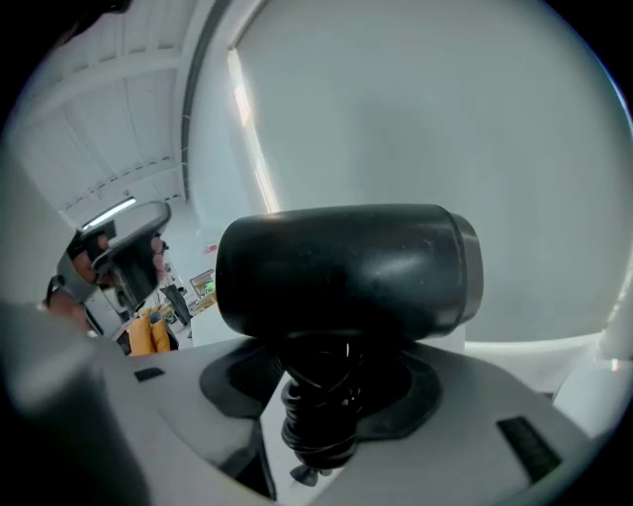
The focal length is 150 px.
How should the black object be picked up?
Grip it gently but firmly around its rounded body, keeping the dangling cord from snagging.
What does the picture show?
A fisheye view from a gripper shows a black cylindrical object up close in a bright, white room.
Figure out whether the surface at (363, 140) or the black hair dryer at (347, 267) is nearer the camera. Answer in JSON.
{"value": "black hair dryer at (347, 267)"}
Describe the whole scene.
A black, rounded cylindrical object, possibly a hair dryer, is close to the camera between the pale jaws of a gripper, with what looks like a coiled cord below it. Behind it is a plain grey-white surface. At the left are a person's hand near a dark device, something yellow-orange, and a white ceiling with a bright light.
